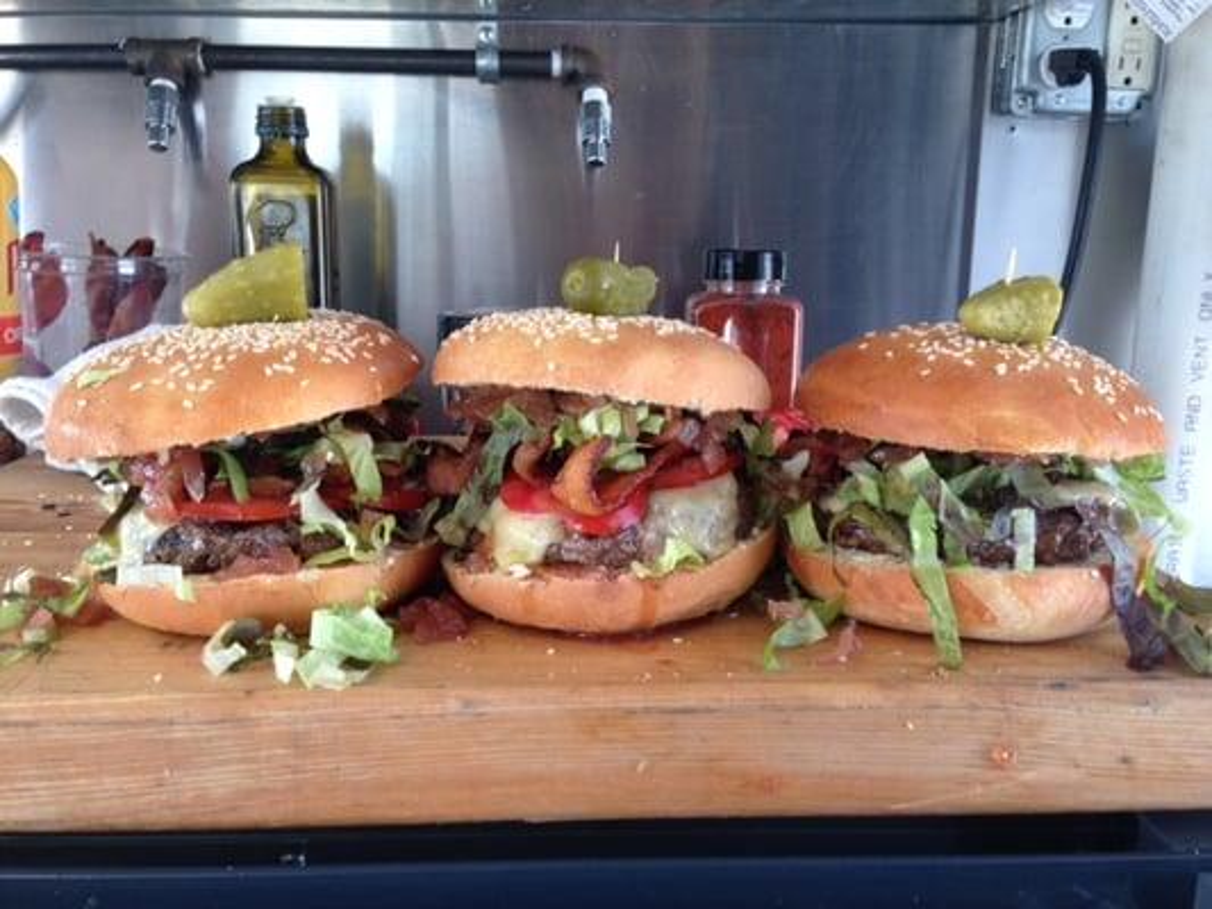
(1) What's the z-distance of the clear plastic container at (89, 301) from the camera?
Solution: From the viewpoint of this photo, the clear plastic container at (89, 301) is 89.5 centimetres away.
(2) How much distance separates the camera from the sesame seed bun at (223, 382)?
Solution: Looking through the camera, the sesame seed bun at (223, 382) is about 59.7 centimetres away.
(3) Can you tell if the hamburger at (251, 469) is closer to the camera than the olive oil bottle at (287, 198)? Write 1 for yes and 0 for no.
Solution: 1
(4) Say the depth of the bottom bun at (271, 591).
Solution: The depth at the bottom bun at (271, 591) is 60.6 centimetres.
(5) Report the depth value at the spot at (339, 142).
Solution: The spot at (339, 142) is at a depth of 97.1 centimetres.
